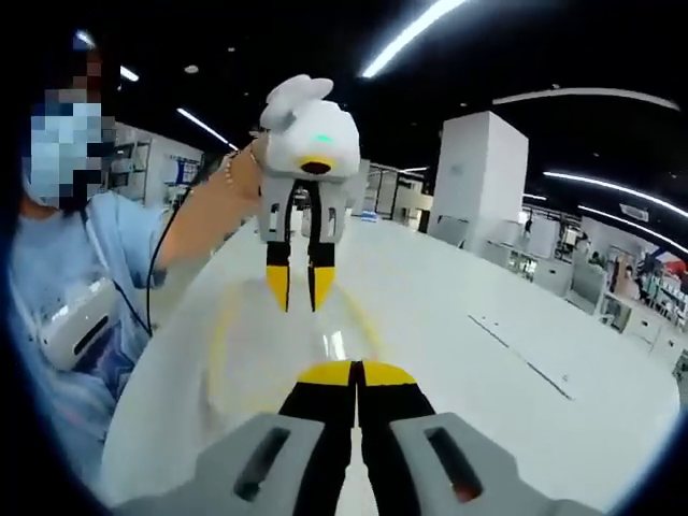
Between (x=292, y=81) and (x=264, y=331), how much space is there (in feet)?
1.001

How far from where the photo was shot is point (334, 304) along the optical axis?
1.375 feet

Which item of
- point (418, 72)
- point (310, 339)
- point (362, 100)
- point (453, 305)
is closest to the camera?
point (310, 339)

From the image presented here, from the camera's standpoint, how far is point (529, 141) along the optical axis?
2.642 meters

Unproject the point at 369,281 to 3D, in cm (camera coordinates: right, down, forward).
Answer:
(3.1, 4.7, 56.3)

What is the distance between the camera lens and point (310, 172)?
6.48 inches

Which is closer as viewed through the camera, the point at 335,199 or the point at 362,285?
the point at 335,199

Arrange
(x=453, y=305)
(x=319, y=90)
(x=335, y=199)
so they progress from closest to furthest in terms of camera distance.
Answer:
(x=319, y=90) < (x=335, y=199) < (x=453, y=305)

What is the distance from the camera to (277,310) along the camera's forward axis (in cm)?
36.3

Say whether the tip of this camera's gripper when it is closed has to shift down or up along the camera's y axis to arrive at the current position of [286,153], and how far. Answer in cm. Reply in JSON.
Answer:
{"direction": "up", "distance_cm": 13.7}

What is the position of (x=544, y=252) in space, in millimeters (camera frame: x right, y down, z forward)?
(2008, -107, 1812)

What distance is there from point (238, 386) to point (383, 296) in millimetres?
355

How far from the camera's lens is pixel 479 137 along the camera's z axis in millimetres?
2510

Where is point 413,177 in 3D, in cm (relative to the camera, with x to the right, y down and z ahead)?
(151.6, -225.9, 566.7)

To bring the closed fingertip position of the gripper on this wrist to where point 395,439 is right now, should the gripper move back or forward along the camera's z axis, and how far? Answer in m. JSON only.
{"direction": "back", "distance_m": 0.078}

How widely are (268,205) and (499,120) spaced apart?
364.3cm

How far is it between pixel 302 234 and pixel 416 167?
16.363 feet

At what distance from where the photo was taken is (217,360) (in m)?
0.218

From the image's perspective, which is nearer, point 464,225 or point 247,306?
point 247,306

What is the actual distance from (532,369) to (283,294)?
1.325 feet

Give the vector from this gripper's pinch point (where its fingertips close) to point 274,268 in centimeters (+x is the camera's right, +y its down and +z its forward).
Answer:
(-8.7, -5.0, 7.3)

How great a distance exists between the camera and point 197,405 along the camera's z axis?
14.8cm

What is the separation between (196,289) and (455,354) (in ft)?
1.563

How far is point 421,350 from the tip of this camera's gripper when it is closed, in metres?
0.221

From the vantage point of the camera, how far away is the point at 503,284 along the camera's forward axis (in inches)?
28.14

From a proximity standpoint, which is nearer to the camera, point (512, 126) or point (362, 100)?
point (512, 126)

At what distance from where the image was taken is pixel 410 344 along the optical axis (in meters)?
0.328
